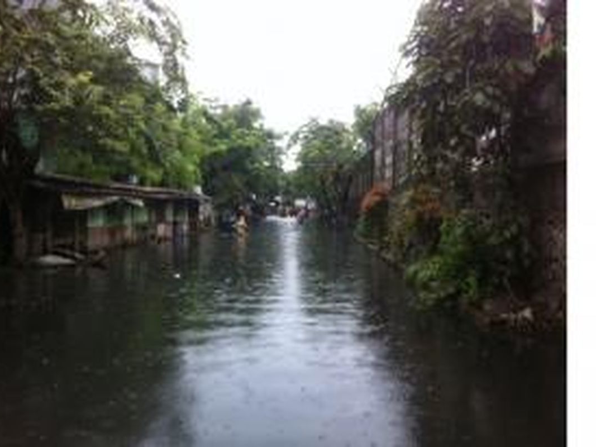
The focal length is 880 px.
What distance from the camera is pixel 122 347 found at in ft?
41.7

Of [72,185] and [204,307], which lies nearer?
[204,307]

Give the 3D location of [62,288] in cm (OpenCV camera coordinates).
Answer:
(-549, 151, 2029)

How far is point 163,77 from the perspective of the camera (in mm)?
26920

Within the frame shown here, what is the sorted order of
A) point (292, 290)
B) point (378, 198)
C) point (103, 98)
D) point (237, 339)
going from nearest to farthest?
1. point (237, 339)
2. point (292, 290)
3. point (103, 98)
4. point (378, 198)

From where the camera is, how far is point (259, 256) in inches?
1255

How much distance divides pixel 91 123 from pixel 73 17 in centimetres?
1161

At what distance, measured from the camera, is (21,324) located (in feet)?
48.8

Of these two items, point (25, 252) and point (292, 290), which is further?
point (25, 252)

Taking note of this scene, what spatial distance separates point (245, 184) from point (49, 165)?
117ft

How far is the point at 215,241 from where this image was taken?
143 ft

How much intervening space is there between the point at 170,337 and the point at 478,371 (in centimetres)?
489

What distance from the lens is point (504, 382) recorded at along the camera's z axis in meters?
10.6

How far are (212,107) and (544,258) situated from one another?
182 ft

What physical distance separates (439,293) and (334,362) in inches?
205

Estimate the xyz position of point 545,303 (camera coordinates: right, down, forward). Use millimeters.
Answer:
(4077, 1312, 14490)

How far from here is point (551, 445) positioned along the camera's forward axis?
806 cm

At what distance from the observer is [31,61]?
18.1 metres

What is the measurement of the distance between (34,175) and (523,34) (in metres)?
17.6

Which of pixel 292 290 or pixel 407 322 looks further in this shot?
pixel 292 290

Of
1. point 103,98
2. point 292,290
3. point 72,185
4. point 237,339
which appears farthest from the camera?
point 72,185

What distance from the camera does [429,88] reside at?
14.7 metres

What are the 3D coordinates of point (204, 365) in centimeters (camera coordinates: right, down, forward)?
(-122, 186, 1144)
